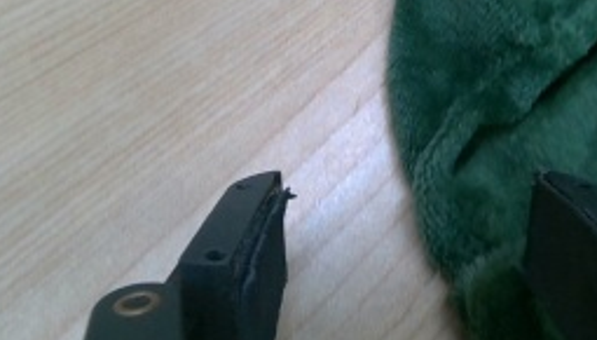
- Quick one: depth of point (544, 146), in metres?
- approx. 0.12 metres
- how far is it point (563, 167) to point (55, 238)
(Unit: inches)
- approx. 5 inches
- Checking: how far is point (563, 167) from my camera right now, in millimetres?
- approx. 111 millimetres
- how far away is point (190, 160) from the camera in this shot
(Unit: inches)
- approx. 5 inches
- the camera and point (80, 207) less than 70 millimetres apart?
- no
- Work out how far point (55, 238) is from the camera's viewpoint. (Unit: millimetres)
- approx. 130 millimetres
